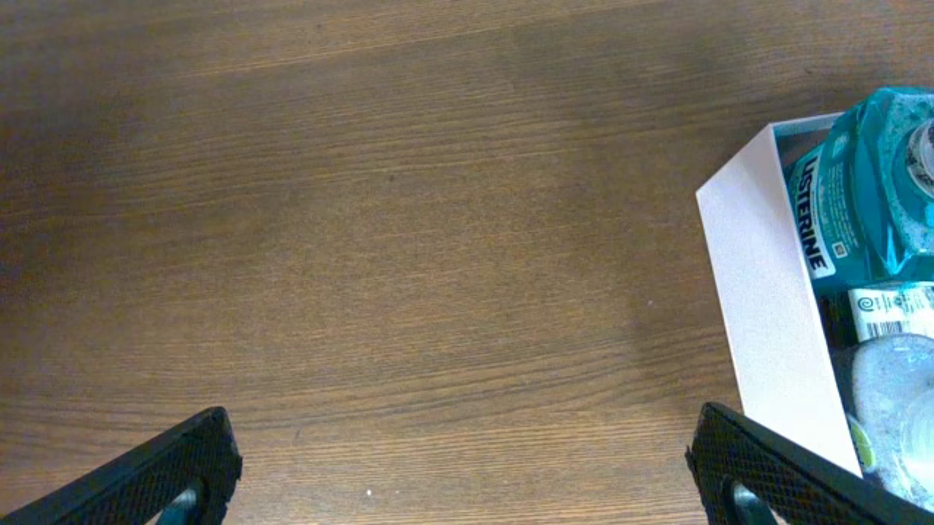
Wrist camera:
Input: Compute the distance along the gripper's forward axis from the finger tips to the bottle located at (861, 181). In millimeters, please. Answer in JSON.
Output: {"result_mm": 105}
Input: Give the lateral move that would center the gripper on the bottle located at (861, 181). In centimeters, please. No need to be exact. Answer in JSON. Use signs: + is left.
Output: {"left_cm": -15}
